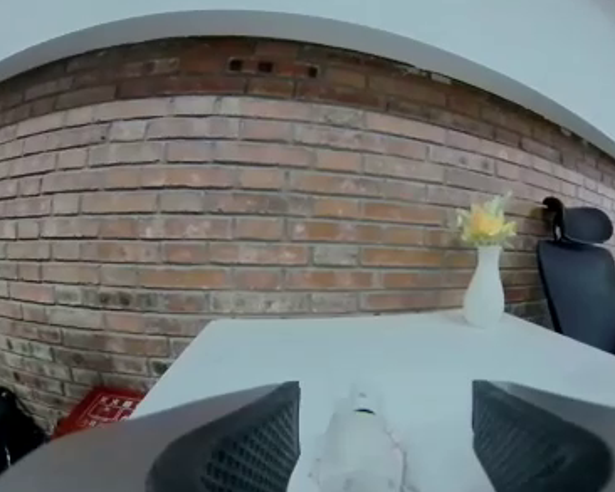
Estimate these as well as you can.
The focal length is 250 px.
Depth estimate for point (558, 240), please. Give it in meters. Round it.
It's 0.54 meters away.
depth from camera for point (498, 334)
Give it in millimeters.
Close to 448 millimeters.
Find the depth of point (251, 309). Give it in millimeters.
Its depth is about 635 millimeters.
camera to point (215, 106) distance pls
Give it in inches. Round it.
I'd say 24 inches.
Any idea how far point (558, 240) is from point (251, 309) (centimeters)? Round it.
Approximately 93 centimeters.
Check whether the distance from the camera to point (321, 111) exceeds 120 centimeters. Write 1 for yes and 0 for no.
0
